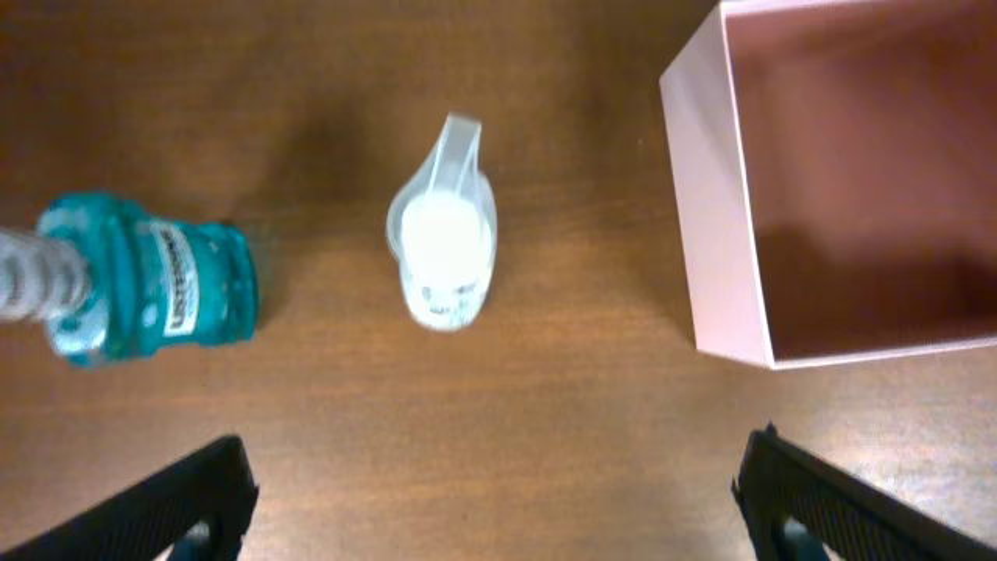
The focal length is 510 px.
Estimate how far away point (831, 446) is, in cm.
34.4
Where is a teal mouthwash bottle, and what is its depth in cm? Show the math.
Location: (133, 281)
Opposite edges: (129, 201), (129, 357)
Span in pixels = 357 - 201 = 156 px
Physical span ~ 7.2 cm
Distance from the camera = focal length * physical span / span in pixels = 510 * 7.2 / 156 = 23.5 cm
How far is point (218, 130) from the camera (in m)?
0.348
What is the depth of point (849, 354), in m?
0.252
